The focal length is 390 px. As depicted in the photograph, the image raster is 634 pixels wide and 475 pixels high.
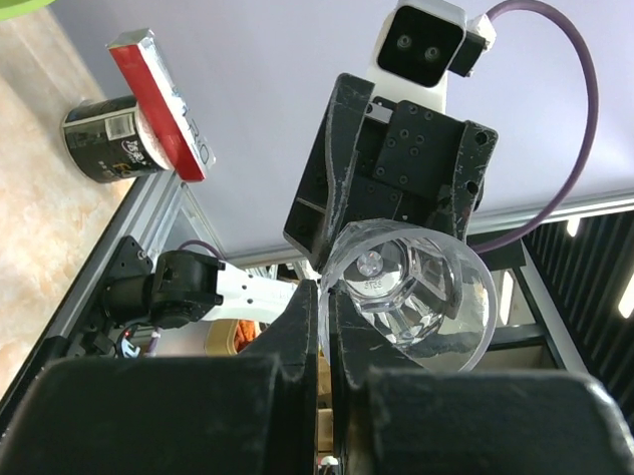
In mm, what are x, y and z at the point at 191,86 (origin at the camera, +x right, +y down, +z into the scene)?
(-203, -244, 633)

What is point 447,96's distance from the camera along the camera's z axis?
0.645 m

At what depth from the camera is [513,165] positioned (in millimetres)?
736

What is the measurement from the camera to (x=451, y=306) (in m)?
0.154

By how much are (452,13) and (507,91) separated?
49.1 cm

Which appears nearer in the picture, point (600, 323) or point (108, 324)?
point (108, 324)

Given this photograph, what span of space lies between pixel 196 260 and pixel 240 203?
340mm

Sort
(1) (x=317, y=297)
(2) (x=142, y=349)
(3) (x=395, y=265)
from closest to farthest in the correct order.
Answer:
1. (1) (x=317, y=297)
2. (3) (x=395, y=265)
3. (2) (x=142, y=349)

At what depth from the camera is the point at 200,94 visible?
643 mm

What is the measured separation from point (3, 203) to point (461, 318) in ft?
1.485

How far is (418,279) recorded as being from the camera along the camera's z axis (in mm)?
165

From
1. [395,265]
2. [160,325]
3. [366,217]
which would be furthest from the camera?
[160,325]

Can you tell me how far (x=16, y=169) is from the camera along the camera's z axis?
417 mm

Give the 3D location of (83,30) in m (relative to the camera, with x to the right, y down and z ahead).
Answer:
(-0.325, -0.289, 0.546)

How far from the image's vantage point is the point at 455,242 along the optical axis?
14.4cm

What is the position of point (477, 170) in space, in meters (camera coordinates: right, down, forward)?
(0.090, -0.037, 0.217)

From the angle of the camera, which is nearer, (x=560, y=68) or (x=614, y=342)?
(x=560, y=68)

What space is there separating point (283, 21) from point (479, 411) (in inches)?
24.58

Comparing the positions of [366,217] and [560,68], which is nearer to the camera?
[366,217]

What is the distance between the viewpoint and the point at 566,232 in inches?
142.28

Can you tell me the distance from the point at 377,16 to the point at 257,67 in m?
0.194

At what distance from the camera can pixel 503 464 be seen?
2.8cm

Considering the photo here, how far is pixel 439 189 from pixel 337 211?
0.080m
